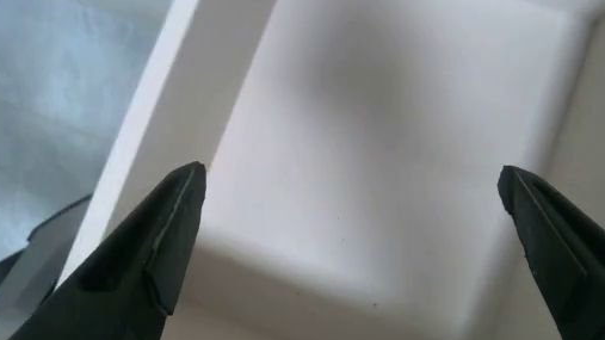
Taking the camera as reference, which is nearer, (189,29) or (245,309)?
(189,29)

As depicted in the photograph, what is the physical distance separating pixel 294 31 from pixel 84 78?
2.004 ft

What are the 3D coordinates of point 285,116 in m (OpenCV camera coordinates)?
(-0.017, -0.057, 0.418)

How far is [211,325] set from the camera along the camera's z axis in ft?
1.248

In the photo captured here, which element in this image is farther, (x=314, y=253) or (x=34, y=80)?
(x=34, y=80)

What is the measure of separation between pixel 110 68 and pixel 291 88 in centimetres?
57.9

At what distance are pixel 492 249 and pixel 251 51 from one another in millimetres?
316

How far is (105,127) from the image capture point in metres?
0.823

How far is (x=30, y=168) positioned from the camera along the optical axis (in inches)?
32.75

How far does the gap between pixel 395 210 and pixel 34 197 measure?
77.3 centimetres

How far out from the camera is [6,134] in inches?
33.36

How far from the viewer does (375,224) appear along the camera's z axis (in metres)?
0.396

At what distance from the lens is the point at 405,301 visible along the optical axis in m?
0.381

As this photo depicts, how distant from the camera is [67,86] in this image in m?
0.844

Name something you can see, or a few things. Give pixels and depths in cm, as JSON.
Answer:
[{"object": "bare drawer", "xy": [400, 152], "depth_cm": 40.1}]

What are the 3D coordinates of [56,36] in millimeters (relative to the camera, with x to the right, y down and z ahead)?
(-515, -280, 858)

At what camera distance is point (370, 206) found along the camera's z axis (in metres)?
0.399
